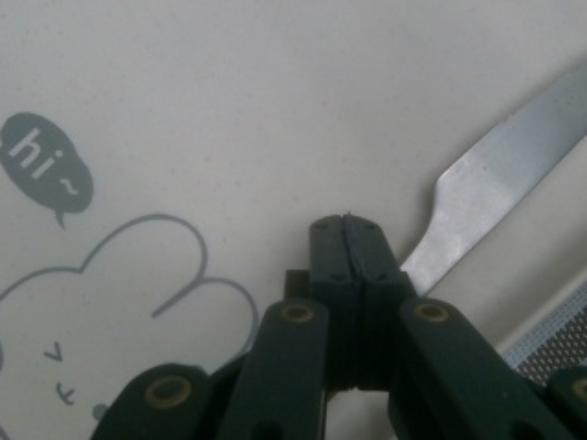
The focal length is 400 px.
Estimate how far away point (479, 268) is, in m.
0.115
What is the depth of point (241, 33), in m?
0.117
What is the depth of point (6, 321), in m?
0.108
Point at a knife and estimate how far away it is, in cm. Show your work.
Pixel: (551, 138)
Edges: (518, 111), (563, 156)
Size in pixels = √((563 - 518)² + (156 - 111)²) = 64 px
Real size ≈ 1.9 cm
Depth = focal length × real size / size in pixels = 400 × 1.9 / 64 = 11.9 cm
